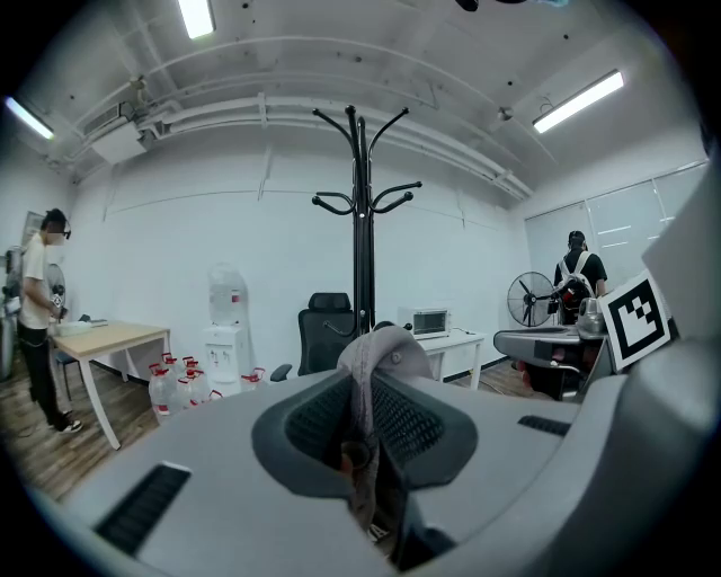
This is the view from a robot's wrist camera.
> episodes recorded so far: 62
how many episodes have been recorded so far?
62 episodes have been recorded so far.
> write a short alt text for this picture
a fisheye view of a white-walled room with a black coat rack in the middle and a person on either side.
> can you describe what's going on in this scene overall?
it's a wide fisheye view of a bright room with white walls and exposed pipes on the ceiling. one person stands at a wooden table on the left, and another is over on the right near a big fan. in between are a water dispenser with bottles on the floor, a coat rack, a black chair and a small oven on a white table, with grey robot parts filling the foreground.
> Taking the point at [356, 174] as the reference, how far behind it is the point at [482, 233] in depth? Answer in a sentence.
From the viewpoint, the point at [482, 233] is farther than the point at [356, 174] by approximately 1.76 meters.
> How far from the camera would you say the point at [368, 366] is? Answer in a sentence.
The point at [368, 366] appears at a camera distance of 0.10 meters.
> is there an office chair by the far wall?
yes, a black one
